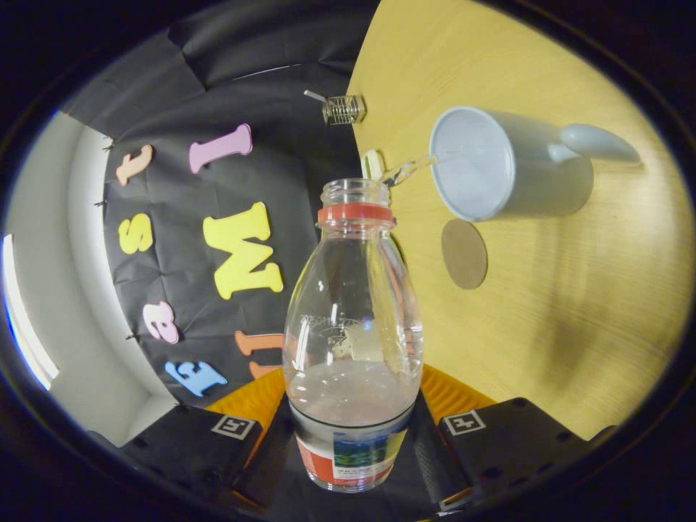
hey which is further back, the spot at pixel (404,120) or the round brown coaster near (464,254) -> the spot at pixel (404,120)
hey which is further back, the spot at pixel (338,144) or the light blue cup near (501,163) -> the spot at pixel (338,144)
hey which is further back, the spot at pixel (185,398) or the spot at pixel (363,216) -> the spot at pixel (185,398)
hey which is further back, the spot at pixel (540,294) or the spot at pixel (314,178) -> the spot at pixel (314,178)
